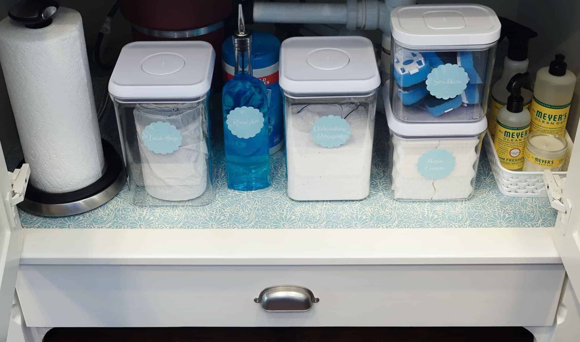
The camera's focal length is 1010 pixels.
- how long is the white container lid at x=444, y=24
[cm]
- 16cm
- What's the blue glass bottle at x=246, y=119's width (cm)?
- 7cm
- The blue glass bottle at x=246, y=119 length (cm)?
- 30cm
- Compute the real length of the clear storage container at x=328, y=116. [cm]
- 25cm
